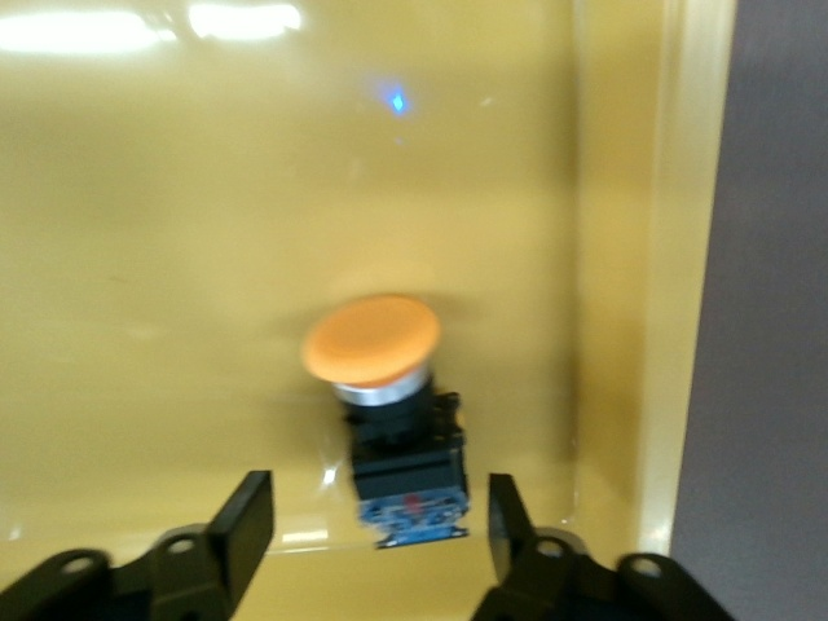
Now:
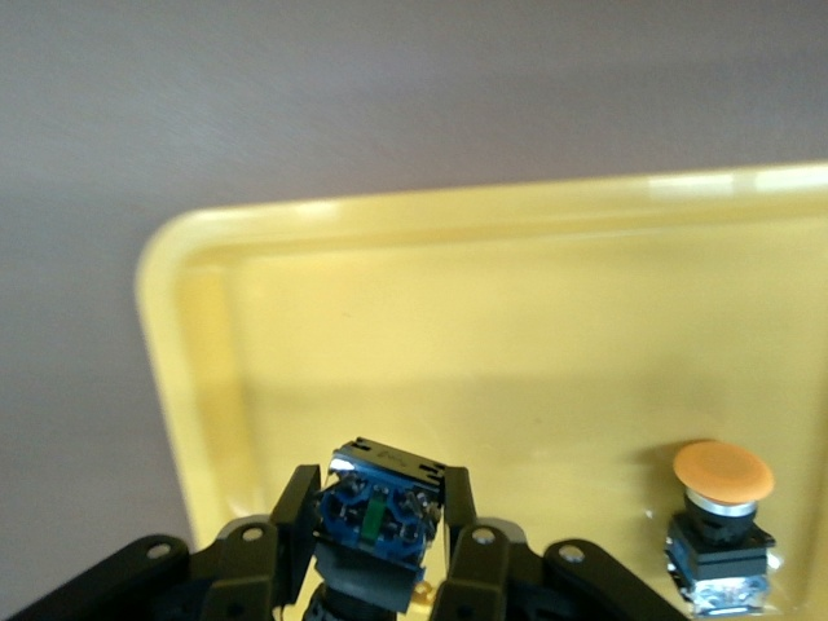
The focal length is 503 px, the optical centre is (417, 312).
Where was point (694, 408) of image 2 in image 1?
[350, 243]
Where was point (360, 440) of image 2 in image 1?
out of view
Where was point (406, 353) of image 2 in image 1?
out of view
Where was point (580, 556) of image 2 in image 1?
on the gripper
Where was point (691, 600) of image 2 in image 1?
[374, 525]
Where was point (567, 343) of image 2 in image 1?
[104, 142]
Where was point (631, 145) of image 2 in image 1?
out of view
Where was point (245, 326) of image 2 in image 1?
out of view
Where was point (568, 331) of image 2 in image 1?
[98, 120]
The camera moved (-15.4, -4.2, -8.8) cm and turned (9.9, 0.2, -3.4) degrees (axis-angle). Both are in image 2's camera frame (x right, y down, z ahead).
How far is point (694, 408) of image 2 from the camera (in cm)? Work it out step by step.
Same point in image 1: (350, 243)
Lens distortion: small
With the camera's turn undone = (350, 243) rotated by (-9.9, -0.2, 3.4) degrees = (350, 326)
Disparity in x = 350 - 694 = -344 px
Pixels from centre = 350 - 417 = -67 px
Depth = (focal length * move right - pixels from centre * move ahead) / disparity = (503 * (-15.4) - (-67) * (-8.8)) / (-344) = (-7746.2 - 589.6) / (-344) = -8335.8 / (-344) = 24.2 cm
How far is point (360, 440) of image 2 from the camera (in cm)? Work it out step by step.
Same point in image 1: out of view, so can't triangulate
Depth ~ 16.9 cm
